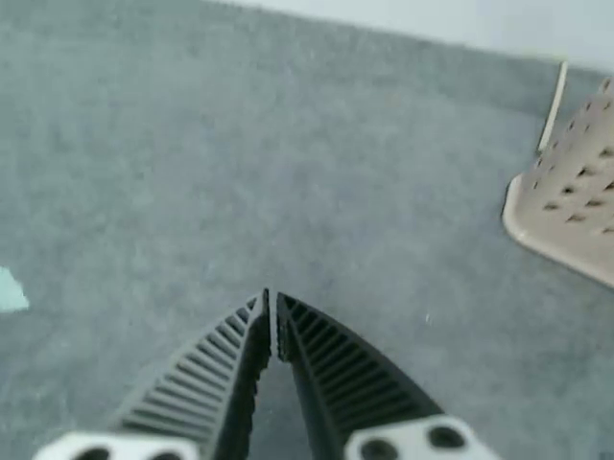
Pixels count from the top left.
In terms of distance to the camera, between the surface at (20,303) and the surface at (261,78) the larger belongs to the surface at (261,78).
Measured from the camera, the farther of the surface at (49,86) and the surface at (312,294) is the surface at (49,86).
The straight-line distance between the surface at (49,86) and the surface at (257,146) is 14.4 cm.
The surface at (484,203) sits 30.9 cm from the camera.
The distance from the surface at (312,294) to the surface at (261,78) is 19.3 cm.
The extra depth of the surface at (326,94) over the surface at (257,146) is 5.1 cm.
